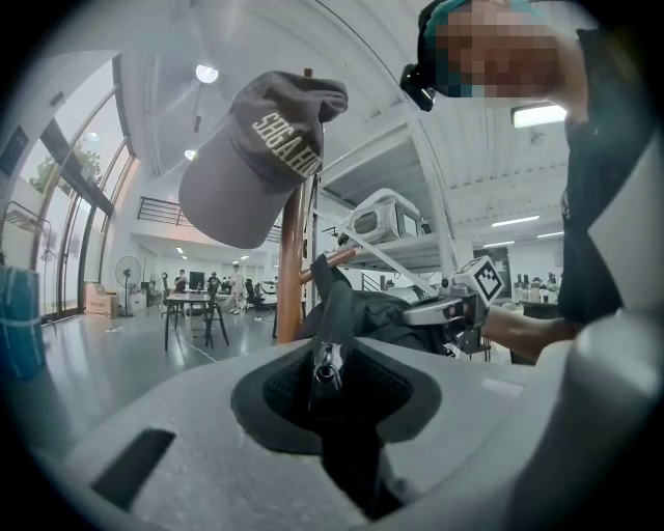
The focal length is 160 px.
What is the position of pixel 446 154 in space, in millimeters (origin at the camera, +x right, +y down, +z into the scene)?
(1535, -1466, 1581)

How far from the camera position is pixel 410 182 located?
2.471 feet

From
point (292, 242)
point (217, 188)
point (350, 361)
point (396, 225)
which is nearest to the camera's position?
point (350, 361)

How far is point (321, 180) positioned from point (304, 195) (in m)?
0.74

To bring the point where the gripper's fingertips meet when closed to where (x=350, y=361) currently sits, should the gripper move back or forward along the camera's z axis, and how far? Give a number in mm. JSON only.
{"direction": "back", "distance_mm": 19}

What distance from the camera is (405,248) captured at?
1.655 ft

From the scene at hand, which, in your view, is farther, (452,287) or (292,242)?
(452,287)

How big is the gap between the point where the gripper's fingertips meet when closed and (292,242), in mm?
134

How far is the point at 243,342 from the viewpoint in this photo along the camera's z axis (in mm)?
2210

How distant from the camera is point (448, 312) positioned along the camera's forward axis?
0.22m

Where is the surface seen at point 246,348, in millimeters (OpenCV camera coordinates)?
(-1295, 1304, 2008)

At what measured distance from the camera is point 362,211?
58.9cm

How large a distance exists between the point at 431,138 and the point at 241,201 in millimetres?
2275

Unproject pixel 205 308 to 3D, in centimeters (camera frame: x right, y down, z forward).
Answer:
(-199.9, 72.9, 202.9)

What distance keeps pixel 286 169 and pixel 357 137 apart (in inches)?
67.67

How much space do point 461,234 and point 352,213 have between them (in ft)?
16.73

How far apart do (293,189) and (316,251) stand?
0.64 m

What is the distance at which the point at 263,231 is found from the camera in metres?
0.16

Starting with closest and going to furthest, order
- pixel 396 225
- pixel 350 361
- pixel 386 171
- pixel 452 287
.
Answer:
pixel 350 361 < pixel 452 287 < pixel 396 225 < pixel 386 171

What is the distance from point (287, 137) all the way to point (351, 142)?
66.29 inches

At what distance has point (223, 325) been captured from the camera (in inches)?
85.19

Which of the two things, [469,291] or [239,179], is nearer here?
[239,179]

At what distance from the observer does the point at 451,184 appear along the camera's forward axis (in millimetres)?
2207

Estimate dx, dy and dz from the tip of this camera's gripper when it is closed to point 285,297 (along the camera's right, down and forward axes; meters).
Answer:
(-0.066, -0.010, 0.079)

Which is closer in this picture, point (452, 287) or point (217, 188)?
point (217, 188)

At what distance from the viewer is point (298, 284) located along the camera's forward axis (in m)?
0.20

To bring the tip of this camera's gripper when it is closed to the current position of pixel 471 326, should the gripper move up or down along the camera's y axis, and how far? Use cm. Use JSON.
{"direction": "down", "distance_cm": 5.5}
